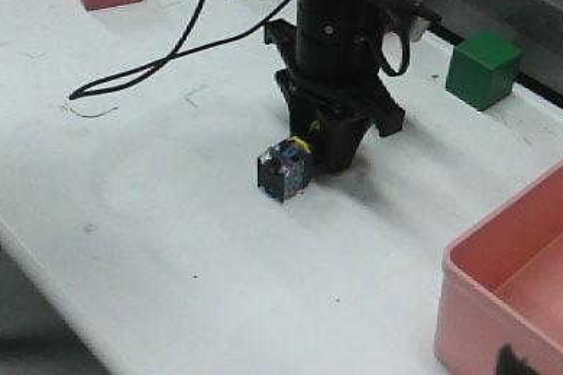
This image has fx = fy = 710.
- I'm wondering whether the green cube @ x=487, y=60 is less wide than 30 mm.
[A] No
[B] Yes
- [A]
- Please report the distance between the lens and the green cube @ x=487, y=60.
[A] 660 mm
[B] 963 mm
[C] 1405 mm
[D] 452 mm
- [A]
